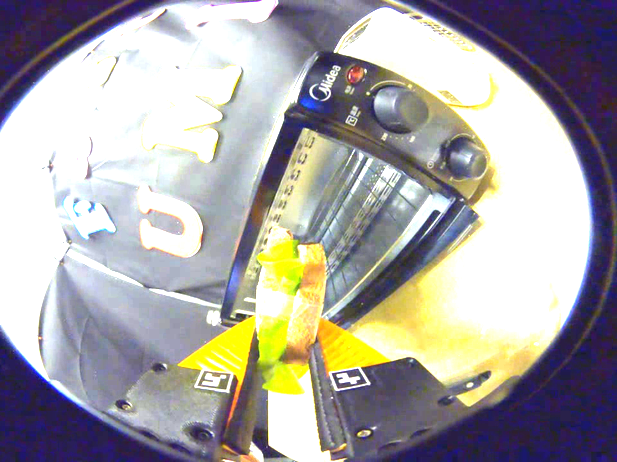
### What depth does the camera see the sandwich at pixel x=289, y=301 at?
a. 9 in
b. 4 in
b. 4 in

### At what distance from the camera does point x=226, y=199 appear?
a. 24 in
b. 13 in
a. 24 in

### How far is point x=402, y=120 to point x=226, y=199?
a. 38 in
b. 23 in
b. 23 in

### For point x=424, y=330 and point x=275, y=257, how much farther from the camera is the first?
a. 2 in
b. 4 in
a. 2 in

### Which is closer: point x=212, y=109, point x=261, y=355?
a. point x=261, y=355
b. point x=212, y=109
a. point x=261, y=355

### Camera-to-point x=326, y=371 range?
3 in

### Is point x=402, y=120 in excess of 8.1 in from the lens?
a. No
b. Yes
a. No

